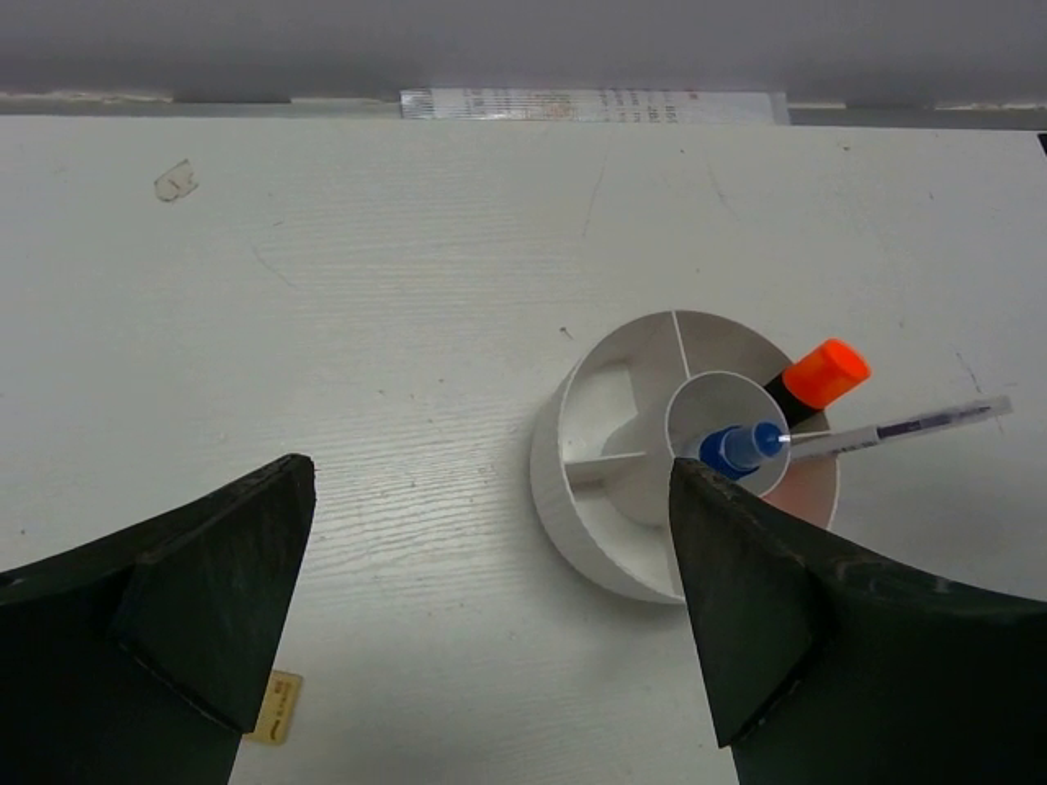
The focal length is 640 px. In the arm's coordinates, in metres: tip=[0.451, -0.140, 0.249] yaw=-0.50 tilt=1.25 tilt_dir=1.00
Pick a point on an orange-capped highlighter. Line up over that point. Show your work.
Orange-capped highlighter: at (835, 368)
Where the gripper would land: (415, 569)
Offset right in the image ≈ 0.181 m
Offset up in the image ≈ 0.083 m
Image right, in the arm's axes = (cos(yaw), sin(yaw)) = (cos(-0.50), sin(-0.50)) = (0.878, -0.479)
Image up, in the arm's axes = (-sin(yaw), cos(yaw)) = (0.479, 0.878)
Move = offset right × image right + offset up × image up = 0.181 × (0.878, -0.479) + 0.083 × (0.479, 0.878) = (0.199, -0.014) m
New position = tip + move = (0.451, -0.140) + (0.199, -0.014) = (0.650, -0.154) m
Distance to move = √(0.199² + (-0.014)²) = 0.199 m
Lined up already (within 0.02 m)? 0.199 ≥ 0.02, so no
